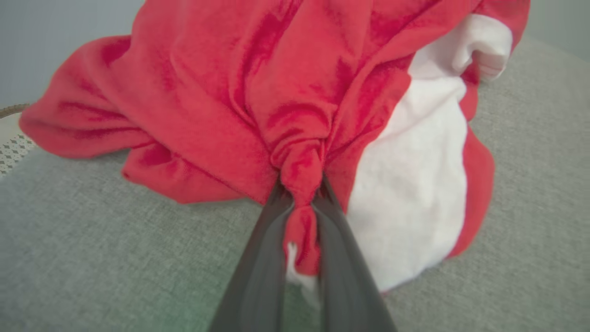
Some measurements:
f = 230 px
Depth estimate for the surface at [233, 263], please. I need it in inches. Roughly 3.3 inches from the viewpoint.
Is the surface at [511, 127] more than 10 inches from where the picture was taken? no
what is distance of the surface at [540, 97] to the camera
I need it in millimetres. 141 millimetres, roughly.
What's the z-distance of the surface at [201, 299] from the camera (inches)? 3.1 inches or so.
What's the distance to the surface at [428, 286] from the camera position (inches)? The camera is 3.3 inches from the surface at [428, 286].
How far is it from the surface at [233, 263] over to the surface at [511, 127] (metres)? Best guess: 0.165 metres.
